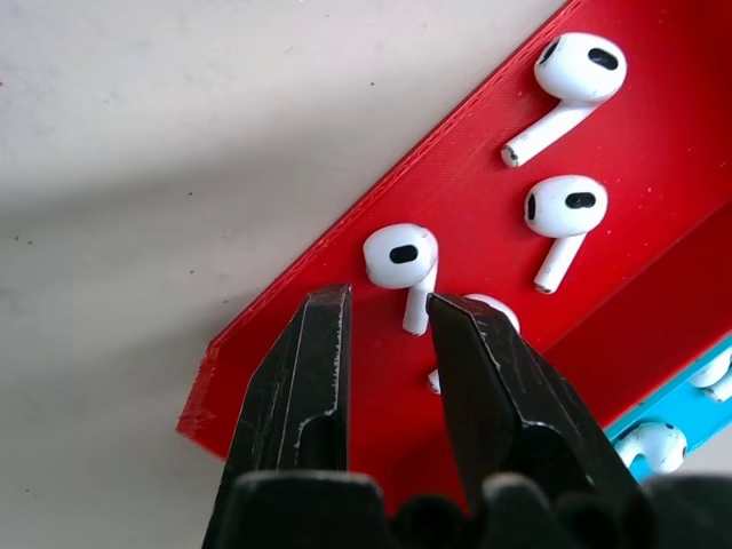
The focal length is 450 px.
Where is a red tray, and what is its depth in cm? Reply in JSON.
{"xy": [642, 303], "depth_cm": 12.0}
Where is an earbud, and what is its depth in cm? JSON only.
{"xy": [565, 205], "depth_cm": 10.3}
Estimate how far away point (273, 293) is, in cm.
11.3
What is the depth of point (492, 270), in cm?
11.8
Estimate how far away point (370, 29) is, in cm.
9.6
